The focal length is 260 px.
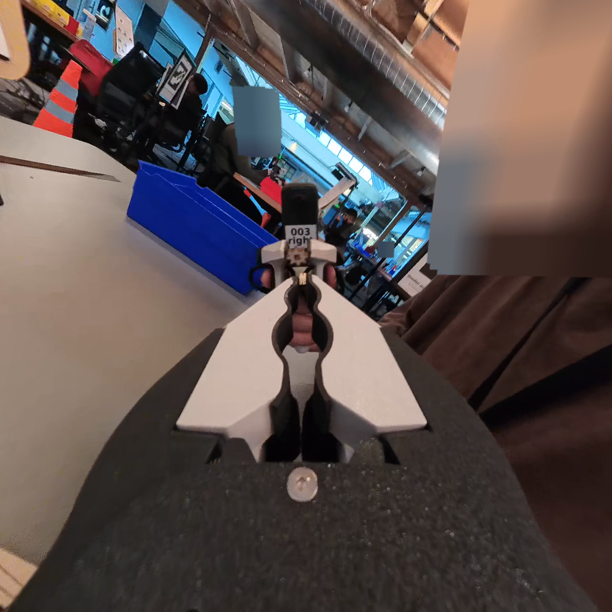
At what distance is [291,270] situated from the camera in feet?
0.62

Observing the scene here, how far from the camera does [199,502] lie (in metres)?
0.05

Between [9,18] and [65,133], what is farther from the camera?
[65,133]

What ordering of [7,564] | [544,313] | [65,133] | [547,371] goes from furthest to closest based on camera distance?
[65,133] > [544,313] > [547,371] > [7,564]

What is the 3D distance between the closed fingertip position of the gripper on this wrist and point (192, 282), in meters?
0.35

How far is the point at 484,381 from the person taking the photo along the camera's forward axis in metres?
0.27

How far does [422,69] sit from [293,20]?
1.83m

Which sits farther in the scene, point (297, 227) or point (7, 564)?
point (297, 227)

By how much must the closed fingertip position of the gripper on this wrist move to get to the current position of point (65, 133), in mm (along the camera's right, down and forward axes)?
(-1345, -953, 1284)

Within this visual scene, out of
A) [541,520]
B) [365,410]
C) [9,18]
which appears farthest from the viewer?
[9,18]

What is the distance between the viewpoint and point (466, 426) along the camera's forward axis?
64mm

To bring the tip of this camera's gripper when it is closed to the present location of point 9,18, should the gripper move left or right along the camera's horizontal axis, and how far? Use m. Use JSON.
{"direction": "left", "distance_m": 0.372}

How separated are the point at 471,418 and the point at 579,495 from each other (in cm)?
21.2

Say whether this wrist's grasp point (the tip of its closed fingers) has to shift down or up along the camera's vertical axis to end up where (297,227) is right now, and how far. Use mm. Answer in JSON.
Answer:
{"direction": "up", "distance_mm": 84}

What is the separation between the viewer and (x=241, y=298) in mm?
505

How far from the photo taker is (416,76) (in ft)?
9.97

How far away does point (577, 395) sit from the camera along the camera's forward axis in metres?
0.21

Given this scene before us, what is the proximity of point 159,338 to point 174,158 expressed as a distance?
214.45 inches

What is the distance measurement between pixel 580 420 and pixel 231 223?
0.68 meters

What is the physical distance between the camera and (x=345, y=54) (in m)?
3.35

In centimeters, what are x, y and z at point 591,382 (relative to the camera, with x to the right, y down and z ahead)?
(22.6, 6.0, 20.3)

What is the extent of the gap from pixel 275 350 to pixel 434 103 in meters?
4.24

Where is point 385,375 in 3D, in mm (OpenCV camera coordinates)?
(24, 21, 77)

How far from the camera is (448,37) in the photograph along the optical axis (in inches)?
99.98

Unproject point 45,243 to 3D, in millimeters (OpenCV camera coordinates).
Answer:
(-306, -74, 301)

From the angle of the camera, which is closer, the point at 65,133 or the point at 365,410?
the point at 365,410

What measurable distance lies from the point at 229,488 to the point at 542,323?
12.33 inches
